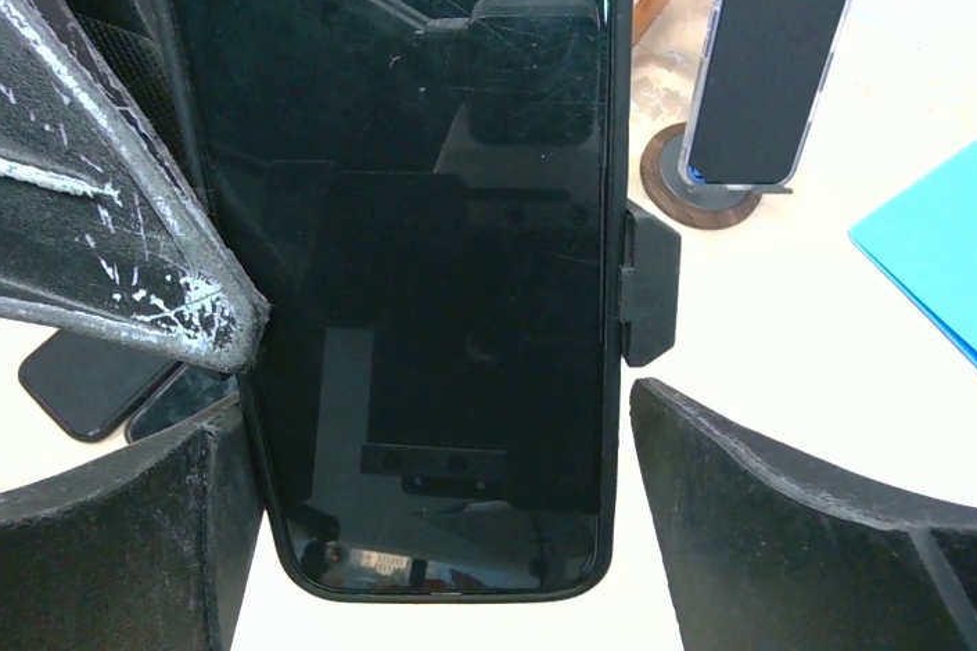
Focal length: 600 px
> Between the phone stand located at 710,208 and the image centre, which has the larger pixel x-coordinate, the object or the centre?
The object.
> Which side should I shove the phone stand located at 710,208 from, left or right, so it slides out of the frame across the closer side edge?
Left.
